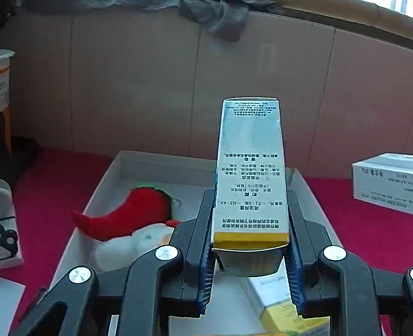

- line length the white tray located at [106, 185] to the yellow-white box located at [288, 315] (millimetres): 248
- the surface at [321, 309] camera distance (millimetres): 69
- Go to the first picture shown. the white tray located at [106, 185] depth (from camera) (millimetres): 341
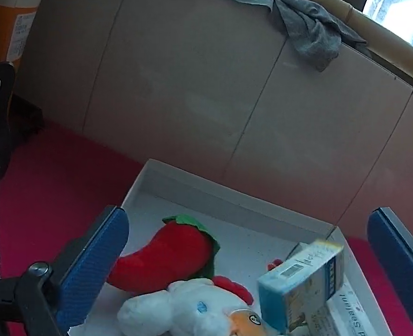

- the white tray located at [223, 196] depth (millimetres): 331
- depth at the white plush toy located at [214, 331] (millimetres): 148
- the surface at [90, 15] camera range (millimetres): 297
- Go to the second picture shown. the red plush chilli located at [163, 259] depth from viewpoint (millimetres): 206
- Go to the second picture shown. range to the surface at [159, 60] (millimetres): 320
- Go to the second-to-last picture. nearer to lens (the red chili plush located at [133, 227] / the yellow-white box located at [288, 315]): yellow-white box
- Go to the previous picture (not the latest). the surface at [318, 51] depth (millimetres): 380
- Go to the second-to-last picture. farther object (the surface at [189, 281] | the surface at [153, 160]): surface at [153, 160]
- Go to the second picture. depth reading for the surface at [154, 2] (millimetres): 289
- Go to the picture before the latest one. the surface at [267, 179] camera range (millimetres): 99
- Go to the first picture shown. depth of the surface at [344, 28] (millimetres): 390
